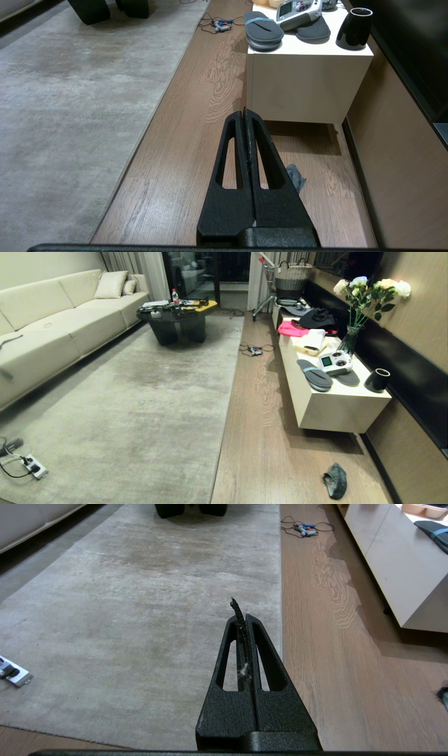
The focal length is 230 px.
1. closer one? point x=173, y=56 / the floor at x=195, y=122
floor at x=195, y=122
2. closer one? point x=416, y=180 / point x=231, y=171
point x=416, y=180
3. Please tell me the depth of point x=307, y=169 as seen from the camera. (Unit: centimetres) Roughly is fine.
88
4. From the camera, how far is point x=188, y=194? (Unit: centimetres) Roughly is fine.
83
